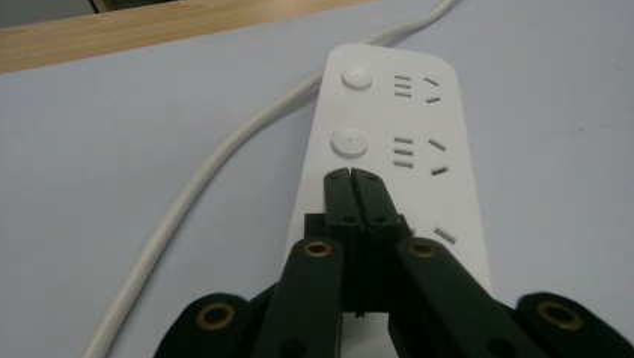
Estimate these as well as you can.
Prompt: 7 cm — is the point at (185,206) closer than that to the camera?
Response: no

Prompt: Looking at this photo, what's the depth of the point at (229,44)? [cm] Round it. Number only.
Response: 22

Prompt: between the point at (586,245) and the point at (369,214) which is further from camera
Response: point at (586,245)

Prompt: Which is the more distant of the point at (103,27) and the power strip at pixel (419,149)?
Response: point at (103,27)

